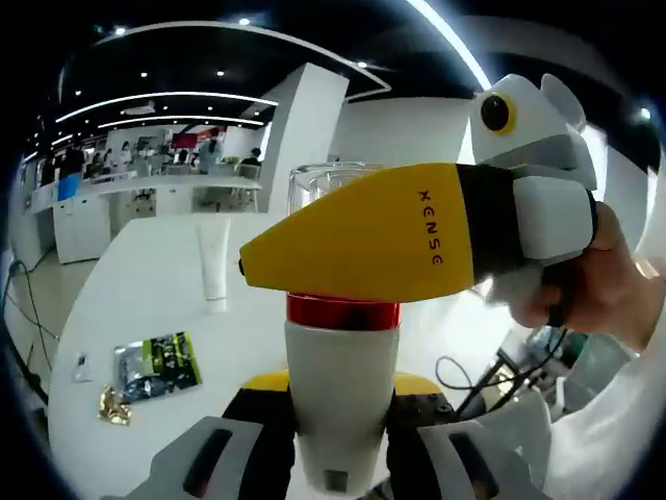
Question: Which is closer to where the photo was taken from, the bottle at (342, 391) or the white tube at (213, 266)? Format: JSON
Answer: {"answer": "bottle"}

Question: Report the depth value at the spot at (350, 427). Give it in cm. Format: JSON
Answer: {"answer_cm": 6.9}

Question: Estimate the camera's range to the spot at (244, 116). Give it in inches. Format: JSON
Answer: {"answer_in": 140.6}

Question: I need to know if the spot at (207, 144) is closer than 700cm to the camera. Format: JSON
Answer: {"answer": true}

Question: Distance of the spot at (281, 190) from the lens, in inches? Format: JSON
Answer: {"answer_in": 98.9}

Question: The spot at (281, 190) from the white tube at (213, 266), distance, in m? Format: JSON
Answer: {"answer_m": 2.462}

